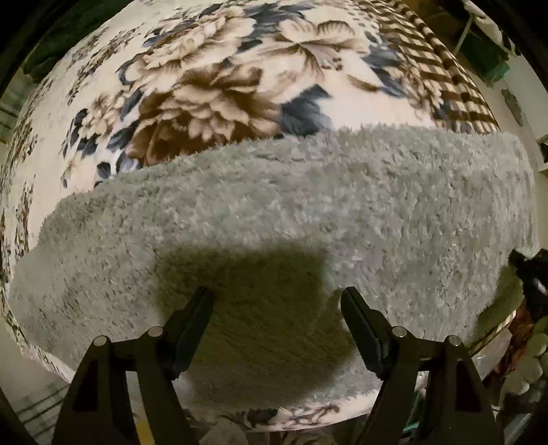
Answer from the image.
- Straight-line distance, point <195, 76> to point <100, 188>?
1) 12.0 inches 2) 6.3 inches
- 2)
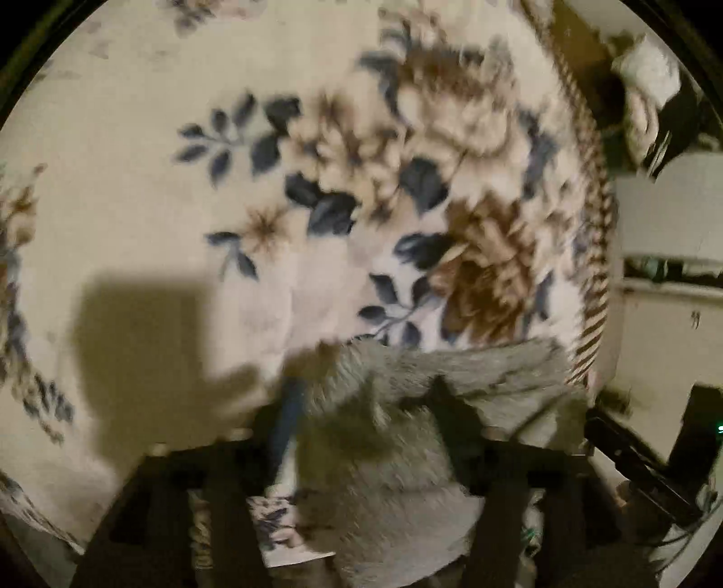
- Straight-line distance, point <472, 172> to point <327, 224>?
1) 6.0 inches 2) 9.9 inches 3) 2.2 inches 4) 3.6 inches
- 1)
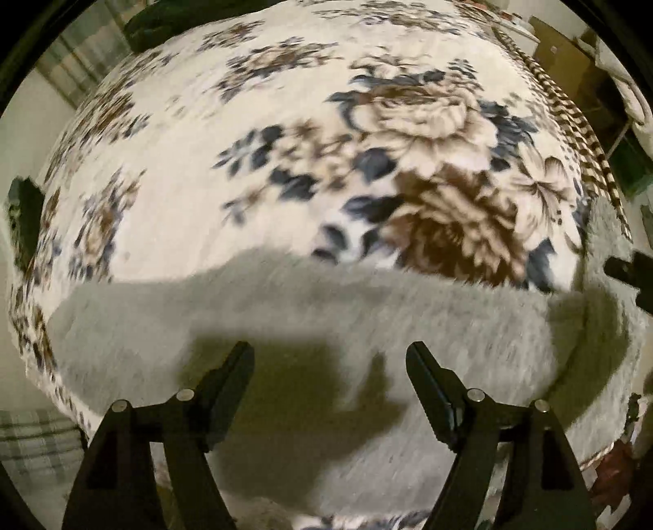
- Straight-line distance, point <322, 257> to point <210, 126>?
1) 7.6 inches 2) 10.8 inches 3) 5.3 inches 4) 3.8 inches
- 2)
